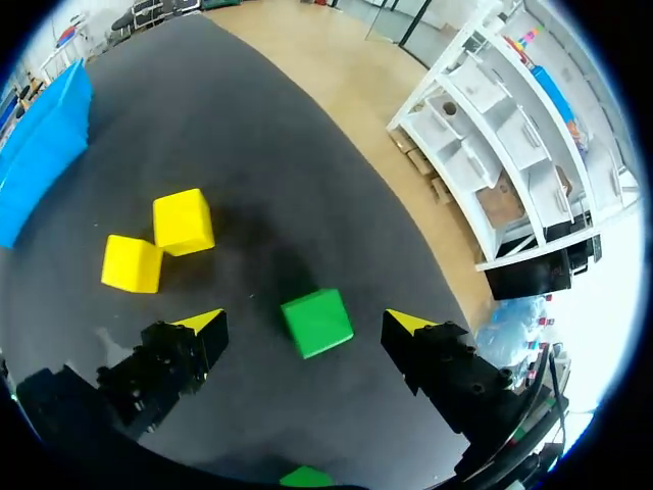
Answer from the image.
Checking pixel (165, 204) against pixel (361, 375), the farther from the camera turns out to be pixel (361, 375).
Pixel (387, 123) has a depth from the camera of 125 cm.
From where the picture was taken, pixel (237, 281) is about 13 cm away.
